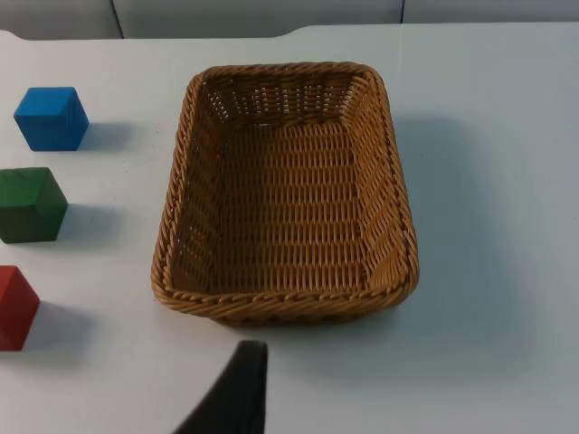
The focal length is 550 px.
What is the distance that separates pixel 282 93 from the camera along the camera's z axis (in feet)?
1.912

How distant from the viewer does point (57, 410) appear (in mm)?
412

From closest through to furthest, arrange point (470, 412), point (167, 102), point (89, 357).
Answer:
1. point (470, 412)
2. point (89, 357)
3. point (167, 102)

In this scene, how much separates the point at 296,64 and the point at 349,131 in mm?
89

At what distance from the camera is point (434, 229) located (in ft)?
1.672

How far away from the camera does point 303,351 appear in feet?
1.422

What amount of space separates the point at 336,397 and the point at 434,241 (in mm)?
175

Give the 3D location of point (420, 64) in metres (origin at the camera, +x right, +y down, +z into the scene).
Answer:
(0.162, -0.208, 0.684)

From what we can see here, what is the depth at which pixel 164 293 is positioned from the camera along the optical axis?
1.298ft

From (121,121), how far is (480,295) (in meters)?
0.433

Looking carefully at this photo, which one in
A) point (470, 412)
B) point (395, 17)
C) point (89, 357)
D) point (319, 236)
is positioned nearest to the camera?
point (470, 412)

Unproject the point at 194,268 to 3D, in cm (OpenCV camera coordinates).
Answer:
(-7.8, 2.9, 45.4)

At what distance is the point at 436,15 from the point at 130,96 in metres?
0.436

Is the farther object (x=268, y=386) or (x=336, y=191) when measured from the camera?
(x=336, y=191)

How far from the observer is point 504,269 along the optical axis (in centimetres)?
47.6

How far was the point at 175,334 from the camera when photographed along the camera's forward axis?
1.475 feet

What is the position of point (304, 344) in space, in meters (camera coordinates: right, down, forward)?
(0.012, 0.089, 0.437)

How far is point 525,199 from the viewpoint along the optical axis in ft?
1.735

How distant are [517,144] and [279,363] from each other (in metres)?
0.349

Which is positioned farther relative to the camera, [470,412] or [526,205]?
[526,205]

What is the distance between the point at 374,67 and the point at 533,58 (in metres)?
0.193

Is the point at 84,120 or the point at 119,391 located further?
the point at 84,120

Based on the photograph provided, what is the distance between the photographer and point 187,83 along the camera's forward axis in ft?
2.235
